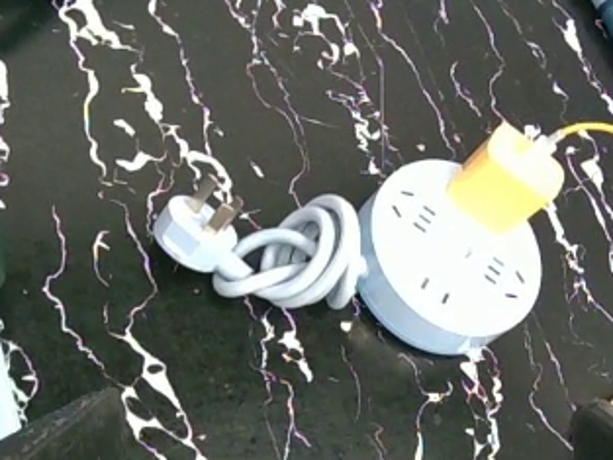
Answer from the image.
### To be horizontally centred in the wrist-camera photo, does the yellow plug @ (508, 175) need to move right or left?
left

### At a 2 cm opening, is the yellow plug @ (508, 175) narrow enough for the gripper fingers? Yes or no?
no

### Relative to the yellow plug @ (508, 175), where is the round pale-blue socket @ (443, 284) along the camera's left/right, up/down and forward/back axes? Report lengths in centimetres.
3.0 to the left; 5.2 down; 1.2 forward

